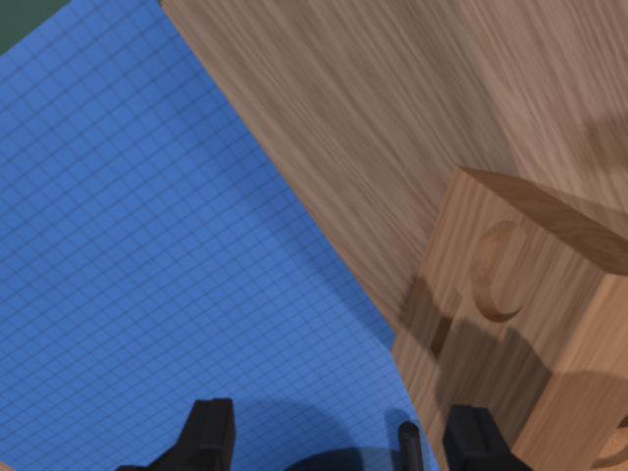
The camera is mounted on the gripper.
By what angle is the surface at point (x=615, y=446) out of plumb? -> 90 deg
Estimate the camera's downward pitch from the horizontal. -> 63 deg
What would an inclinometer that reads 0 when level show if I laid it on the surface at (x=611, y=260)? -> 90 deg
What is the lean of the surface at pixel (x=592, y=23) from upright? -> 90 deg
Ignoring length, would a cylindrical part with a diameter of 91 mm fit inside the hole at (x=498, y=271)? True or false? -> false
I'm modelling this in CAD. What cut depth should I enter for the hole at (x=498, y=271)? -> 12 mm
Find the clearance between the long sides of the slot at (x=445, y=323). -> 11 mm
